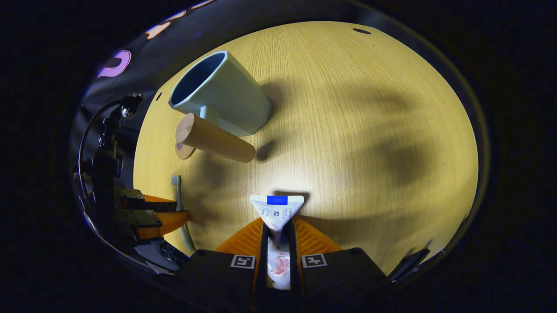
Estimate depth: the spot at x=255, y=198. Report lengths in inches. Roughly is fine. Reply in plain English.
The z-distance from the camera to the spot at x=255, y=198 is 5in.
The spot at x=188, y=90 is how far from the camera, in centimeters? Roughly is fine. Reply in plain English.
The distance from the camera to the spot at x=188, y=90 is 10cm.
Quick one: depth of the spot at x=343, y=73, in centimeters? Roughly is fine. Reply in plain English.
From the lens, the spot at x=343, y=73 is about 12cm away.
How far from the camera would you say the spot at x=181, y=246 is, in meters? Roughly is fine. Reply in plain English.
In this image, the depth of the spot at x=181, y=246 is roughly 0.18m.
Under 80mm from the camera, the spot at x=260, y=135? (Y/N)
N.
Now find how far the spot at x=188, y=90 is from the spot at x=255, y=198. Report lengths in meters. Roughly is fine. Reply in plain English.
The direct distance between the spot at x=255, y=198 and the spot at x=188, y=90 works out to 0.14m.
